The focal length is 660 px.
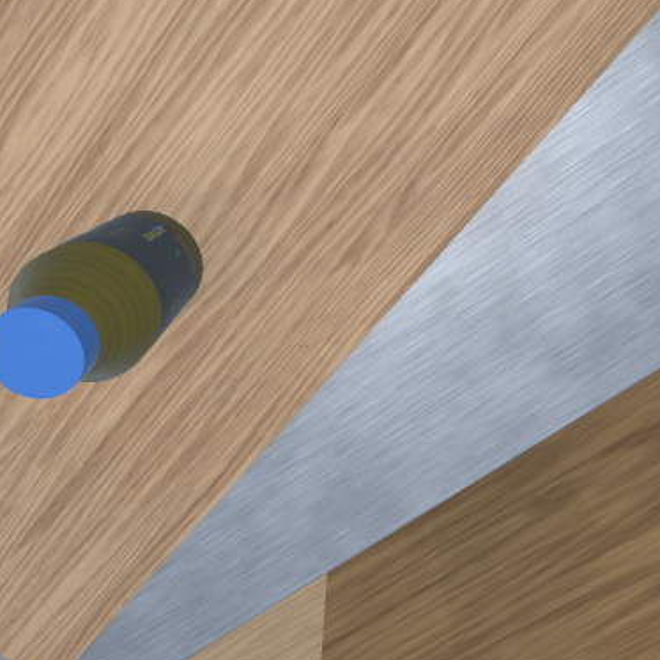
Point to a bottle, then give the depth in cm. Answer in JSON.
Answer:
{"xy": [92, 305], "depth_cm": 22.4}

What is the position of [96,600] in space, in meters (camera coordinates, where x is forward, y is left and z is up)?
(0.388, 0.131, -0.154)

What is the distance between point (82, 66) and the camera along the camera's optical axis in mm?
293

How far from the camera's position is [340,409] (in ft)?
1.130

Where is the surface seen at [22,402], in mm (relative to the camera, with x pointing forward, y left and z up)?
(348, 154, -36)

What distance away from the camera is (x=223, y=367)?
33.7 centimetres

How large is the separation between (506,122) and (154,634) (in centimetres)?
34.4

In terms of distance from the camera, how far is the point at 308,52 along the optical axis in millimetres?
286

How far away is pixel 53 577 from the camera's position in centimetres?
38.4

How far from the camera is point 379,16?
0.279 meters

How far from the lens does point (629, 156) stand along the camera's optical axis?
0.295 metres

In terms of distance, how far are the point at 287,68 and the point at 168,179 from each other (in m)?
0.073

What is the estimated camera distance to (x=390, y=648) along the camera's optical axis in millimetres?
767

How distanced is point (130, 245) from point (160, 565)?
205 mm
